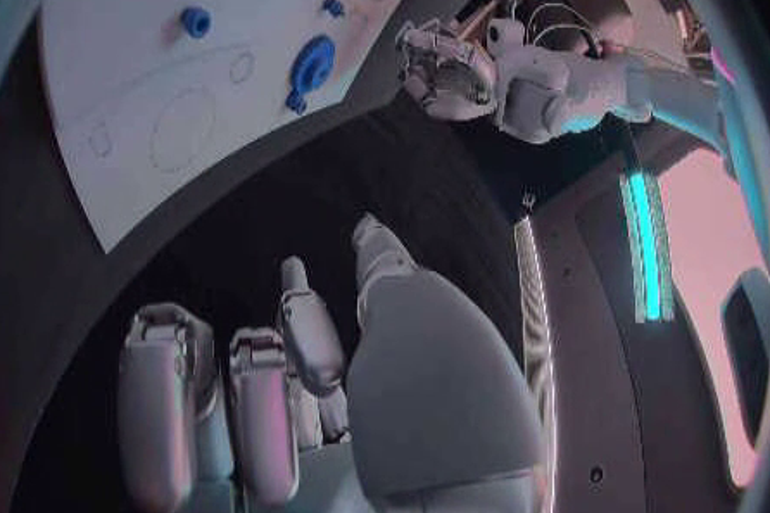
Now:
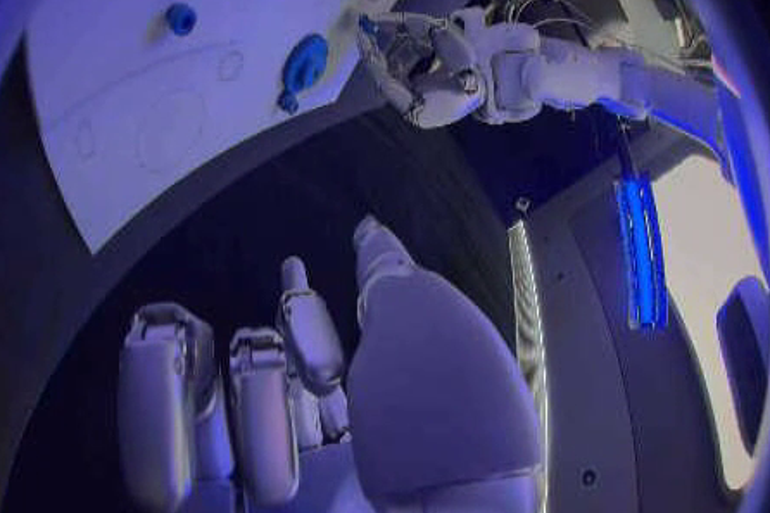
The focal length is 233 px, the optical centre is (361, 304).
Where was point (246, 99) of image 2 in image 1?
[256, 100]
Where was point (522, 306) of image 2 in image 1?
[528, 303]
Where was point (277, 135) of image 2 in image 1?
[285, 135]
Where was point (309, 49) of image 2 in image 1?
[317, 50]
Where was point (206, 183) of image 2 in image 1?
[216, 184]
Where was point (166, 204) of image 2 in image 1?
[178, 204]
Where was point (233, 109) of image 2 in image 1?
[244, 110]
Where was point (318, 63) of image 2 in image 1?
[325, 64]
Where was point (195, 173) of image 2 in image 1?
[206, 173]
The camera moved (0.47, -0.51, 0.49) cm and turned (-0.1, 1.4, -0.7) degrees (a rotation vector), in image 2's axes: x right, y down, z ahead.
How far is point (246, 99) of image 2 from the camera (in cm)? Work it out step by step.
In image 1: (256, 100)
Lens distortion: too large to triangulate
Depth by eye ~ 18.0 cm
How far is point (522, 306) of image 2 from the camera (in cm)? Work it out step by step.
In image 1: (528, 303)
Lens distortion: too large to triangulate
Depth by eye ~ 230.9 cm
